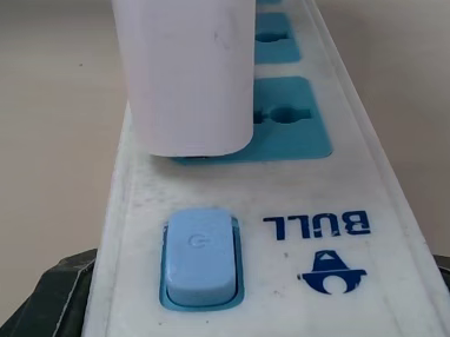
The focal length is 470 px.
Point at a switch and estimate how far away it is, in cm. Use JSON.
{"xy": [197, 257], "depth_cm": 7.1}
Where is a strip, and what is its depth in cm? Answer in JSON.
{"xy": [317, 277], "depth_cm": 7.1}
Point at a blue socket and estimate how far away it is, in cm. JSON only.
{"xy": [289, 123], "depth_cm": 10.6}
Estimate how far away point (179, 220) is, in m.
0.076
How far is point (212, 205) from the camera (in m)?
0.082
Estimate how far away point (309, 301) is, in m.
0.068
